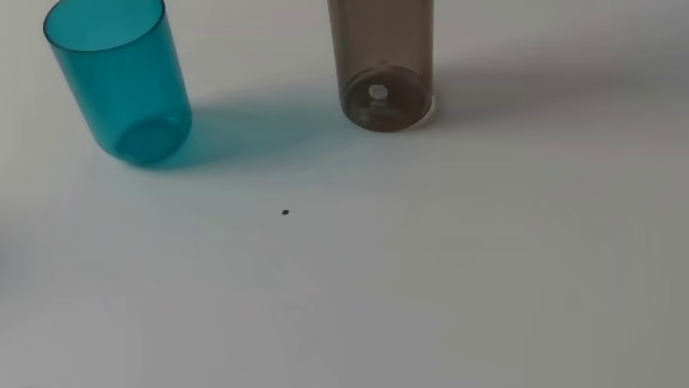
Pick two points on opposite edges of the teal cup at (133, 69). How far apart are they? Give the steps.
Actual size ≈ 6.4 cm
Opposite edges: (74, 97), (175, 50)
Apparent size = √((175 − 74)² + (97 − 50)²) = 111 px
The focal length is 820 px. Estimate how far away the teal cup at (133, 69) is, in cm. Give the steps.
Depth = focal length × actual size ÷ apparent size = 820 × 6.4 ÷ 111 = 47.3 cm
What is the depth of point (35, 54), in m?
0.604
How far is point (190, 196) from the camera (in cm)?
50.9
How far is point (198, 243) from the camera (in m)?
0.483
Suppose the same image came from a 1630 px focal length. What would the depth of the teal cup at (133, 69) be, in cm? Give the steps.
Depth = focal length × actual size ÷ apparent size = 1630 × 6.4 ÷ 111 = 94.0 cm
